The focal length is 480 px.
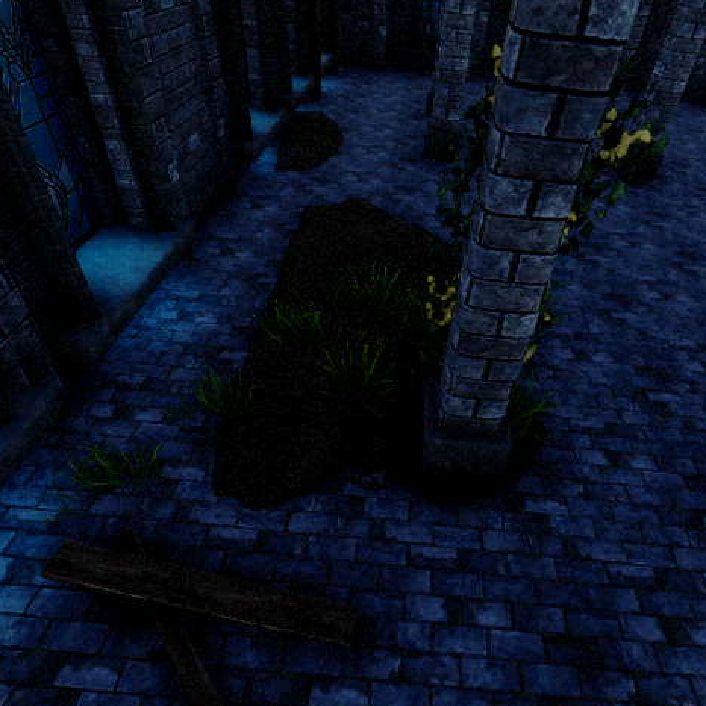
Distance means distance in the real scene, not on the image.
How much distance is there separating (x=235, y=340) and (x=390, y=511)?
2649 mm

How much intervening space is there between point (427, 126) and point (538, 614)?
9.29m

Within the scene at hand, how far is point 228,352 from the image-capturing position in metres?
5.25

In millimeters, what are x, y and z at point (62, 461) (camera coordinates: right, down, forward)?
(-2341, 906, 4151)

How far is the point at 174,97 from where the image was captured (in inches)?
250

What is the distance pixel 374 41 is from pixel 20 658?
17391 millimetres

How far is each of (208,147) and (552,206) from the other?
6.14 meters

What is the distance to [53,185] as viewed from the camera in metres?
4.99

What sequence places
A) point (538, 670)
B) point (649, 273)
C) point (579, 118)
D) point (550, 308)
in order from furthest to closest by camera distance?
1. point (649, 273)
2. point (550, 308)
3. point (538, 670)
4. point (579, 118)

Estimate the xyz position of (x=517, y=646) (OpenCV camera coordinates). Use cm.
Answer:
(109, 194, 297)

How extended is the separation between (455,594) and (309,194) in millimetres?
6904

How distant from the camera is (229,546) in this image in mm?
3550

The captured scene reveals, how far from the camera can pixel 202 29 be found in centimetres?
684

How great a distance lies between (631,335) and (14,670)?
6364 millimetres

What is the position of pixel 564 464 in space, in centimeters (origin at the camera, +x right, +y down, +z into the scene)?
(191, 101, 412)

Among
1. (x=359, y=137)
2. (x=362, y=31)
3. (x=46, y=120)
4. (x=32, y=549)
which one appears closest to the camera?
(x=32, y=549)

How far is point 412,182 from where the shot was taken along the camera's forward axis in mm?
9043

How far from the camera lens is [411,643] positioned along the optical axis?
3.00 metres

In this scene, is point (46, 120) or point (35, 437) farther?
point (46, 120)

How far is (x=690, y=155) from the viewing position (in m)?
11.1

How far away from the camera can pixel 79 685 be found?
2879mm

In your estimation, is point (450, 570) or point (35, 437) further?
point (35, 437)

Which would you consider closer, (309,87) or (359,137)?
(359,137)
